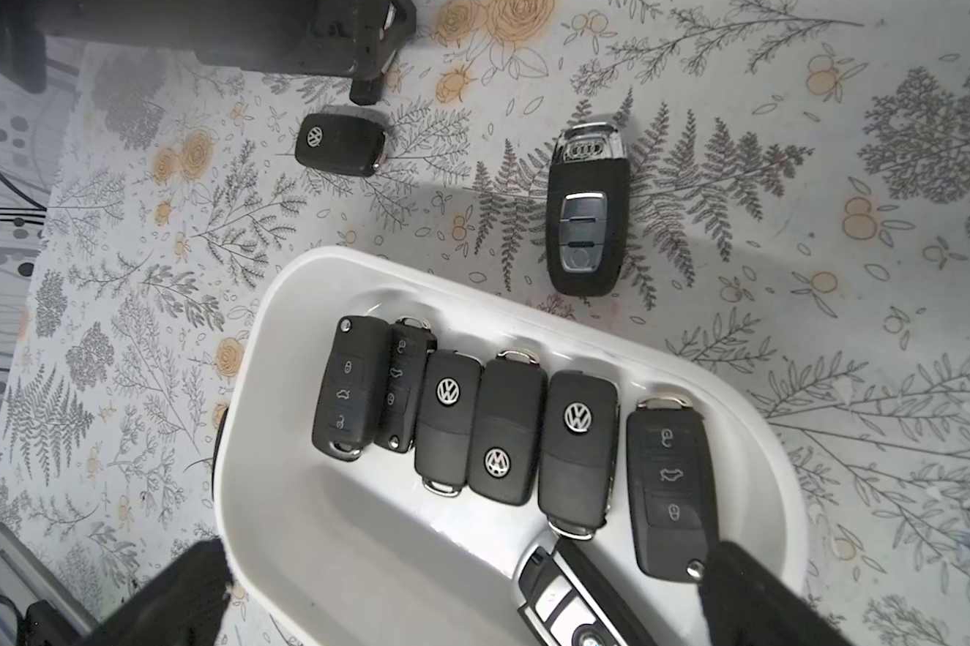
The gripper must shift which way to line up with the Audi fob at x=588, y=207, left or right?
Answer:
Right
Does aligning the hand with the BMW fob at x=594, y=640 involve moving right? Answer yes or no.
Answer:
Yes
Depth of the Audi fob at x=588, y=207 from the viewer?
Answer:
Approximately 234 mm
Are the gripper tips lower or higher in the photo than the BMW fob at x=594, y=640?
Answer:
Higher
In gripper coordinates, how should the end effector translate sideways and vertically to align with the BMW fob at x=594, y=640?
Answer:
Right 55 mm, down 129 mm
